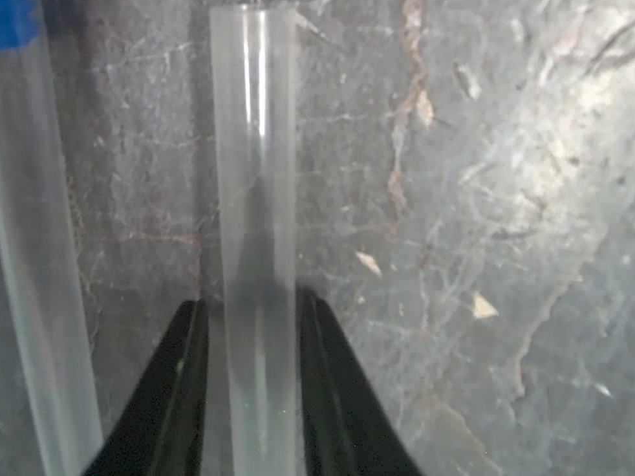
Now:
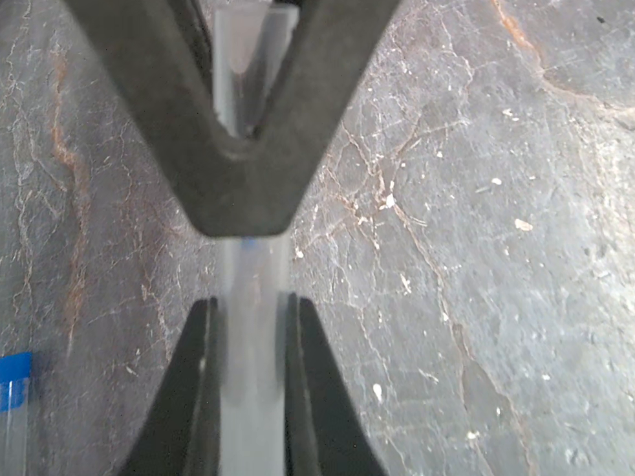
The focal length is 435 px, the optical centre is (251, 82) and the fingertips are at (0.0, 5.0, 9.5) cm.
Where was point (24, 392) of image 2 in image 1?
[34, 14]
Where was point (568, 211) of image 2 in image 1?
out of view
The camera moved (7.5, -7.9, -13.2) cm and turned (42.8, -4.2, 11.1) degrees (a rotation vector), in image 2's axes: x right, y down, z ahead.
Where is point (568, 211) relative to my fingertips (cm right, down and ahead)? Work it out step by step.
In image 1: out of view, so can't triangulate
Depth by eye ≈ 18.3 cm
Right of the camera ≈ 13.3 cm
Down from the camera ≈ 5.1 cm
From the fingertips = (right, down, depth) - fingertips = (13.3, 5.1, 18.3) - (0.0, 5.0, 9.5) = (13.3, 0.1, 8.8) cm
Between the fingers? no
